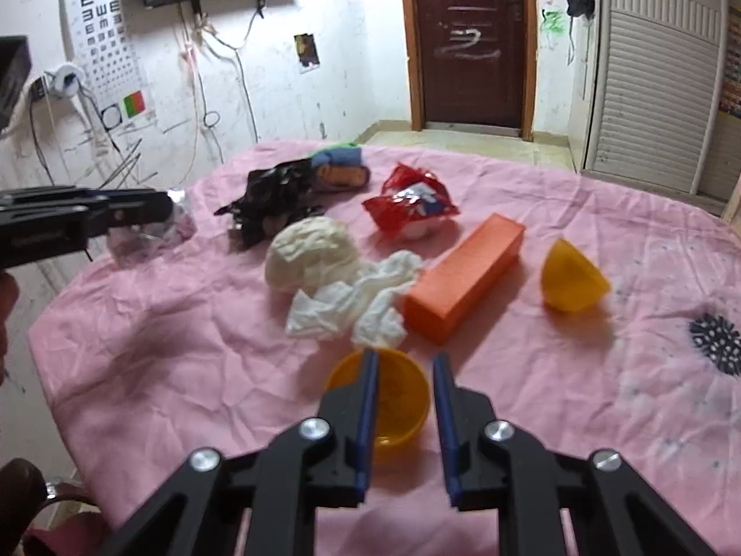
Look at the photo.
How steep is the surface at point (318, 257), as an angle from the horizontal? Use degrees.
42 deg
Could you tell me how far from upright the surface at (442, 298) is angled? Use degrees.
86 deg
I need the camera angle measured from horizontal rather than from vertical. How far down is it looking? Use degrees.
42 deg
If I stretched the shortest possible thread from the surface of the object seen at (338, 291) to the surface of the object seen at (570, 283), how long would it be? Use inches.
2.6 inches
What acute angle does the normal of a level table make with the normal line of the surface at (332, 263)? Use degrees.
43 deg
